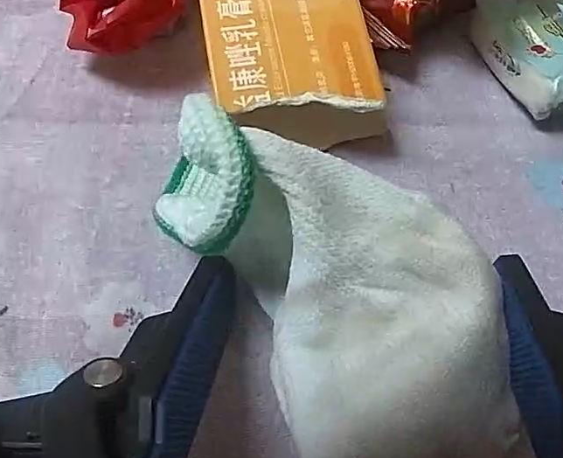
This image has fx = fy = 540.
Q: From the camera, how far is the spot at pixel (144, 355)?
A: Along the camera's viewing axis, the spot at pixel (144, 355) is 8.6 cm out.
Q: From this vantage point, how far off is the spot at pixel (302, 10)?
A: The spot at pixel (302, 10) lies at roughly 14.2 cm from the camera.
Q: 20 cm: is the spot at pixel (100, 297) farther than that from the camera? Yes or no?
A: No
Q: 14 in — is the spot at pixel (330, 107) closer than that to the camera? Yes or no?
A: Yes
